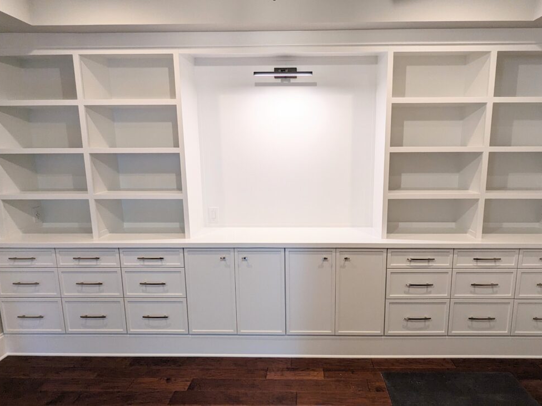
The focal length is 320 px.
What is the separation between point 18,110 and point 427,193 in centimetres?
346

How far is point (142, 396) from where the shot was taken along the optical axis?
7.48 ft

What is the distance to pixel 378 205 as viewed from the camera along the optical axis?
258cm

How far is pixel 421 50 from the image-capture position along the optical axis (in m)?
2.25

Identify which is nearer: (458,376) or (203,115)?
(458,376)

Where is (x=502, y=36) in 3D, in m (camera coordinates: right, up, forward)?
(1.67, 1.20, 2.16)

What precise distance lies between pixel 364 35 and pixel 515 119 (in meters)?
1.51

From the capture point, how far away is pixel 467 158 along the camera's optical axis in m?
2.54

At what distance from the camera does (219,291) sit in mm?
2596

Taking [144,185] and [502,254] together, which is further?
[144,185]

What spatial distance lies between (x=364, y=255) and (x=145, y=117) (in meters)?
2.20

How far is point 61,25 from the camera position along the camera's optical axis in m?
2.36

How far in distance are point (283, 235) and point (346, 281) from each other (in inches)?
24.9

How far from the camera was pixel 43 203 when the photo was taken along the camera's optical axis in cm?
310

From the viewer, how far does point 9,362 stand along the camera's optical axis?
2755 millimetres

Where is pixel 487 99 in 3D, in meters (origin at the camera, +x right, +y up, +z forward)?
(1.61, 0.77, 2.23)

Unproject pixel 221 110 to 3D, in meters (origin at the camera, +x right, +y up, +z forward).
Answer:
(-0.42, 0.82, 2.87)

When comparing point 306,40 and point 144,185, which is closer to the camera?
point 306,40

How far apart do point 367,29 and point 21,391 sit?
3.53 m

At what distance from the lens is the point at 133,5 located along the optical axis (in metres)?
2.29

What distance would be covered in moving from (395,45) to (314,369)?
98.4 inches
